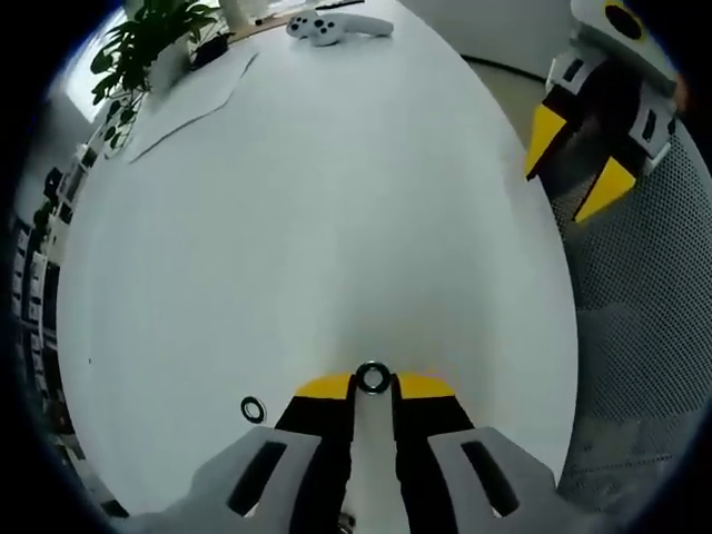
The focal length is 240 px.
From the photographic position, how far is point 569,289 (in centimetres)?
12.6

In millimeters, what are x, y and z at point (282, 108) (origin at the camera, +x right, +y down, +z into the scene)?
(-90, -167, 187)

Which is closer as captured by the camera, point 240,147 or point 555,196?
point 555,196

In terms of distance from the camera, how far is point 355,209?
150 millimetres

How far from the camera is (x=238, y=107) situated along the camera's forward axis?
7.86 inches

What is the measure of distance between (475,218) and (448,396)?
0.114 m

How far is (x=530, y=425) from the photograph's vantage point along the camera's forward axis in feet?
0.347

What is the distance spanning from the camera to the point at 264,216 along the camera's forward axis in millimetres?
154

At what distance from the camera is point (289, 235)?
14.9 centimetres

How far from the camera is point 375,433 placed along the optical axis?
0.115 metres

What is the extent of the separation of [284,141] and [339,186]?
0.077m

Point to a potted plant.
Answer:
[145,45]

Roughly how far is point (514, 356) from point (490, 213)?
0.097 meters

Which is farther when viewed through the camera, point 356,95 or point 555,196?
point 356,95

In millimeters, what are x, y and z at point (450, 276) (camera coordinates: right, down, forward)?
(49, 3, 135)

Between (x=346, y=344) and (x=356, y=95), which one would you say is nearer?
(x=346, y=344)

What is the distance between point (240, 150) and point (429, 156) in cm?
17.0

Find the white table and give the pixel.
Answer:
(334, 200)

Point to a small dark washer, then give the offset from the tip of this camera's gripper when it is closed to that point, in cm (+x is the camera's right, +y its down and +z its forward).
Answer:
(373, 378), offset (0.5, 1.1, -0.1)

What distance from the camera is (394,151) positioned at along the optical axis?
16.1 centimetres
